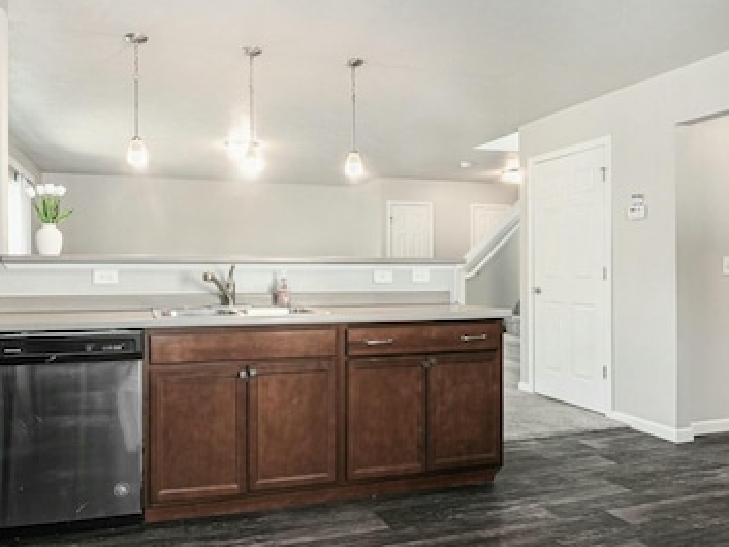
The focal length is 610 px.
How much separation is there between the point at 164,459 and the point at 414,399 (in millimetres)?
1178

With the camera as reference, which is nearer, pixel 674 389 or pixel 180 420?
pixel 180 420

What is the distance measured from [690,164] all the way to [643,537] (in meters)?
2.53

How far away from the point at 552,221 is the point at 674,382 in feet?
5.22

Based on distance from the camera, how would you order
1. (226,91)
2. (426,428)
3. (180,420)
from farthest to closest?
(226,91) > (426,428) > (180,420)

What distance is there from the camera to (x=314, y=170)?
26.6 ft

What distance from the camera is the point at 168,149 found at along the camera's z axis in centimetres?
663

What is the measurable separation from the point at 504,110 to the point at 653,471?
117 inches

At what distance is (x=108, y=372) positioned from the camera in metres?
2.35

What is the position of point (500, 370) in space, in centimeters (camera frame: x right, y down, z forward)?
(67, 49, 315)

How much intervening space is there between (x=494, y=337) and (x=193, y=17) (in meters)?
2.27

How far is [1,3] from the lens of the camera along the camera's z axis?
2.82 meters

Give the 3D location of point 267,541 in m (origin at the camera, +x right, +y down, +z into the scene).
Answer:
(-0.40, 1.09, 2.41)

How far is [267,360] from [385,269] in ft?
3.61

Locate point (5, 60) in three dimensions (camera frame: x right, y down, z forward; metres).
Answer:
(-1.81, -1.07, 2.88)

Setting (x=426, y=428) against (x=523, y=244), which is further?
(x=523, y=244)

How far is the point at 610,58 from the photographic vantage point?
154 inches

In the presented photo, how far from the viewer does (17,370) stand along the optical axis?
7.35ft

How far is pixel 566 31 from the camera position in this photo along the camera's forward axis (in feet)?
11.4

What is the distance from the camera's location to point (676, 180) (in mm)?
4089

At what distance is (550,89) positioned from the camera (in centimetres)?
454

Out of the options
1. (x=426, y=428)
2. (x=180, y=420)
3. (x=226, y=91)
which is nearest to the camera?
(x=180, y=420)

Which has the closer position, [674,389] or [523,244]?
[674,389]
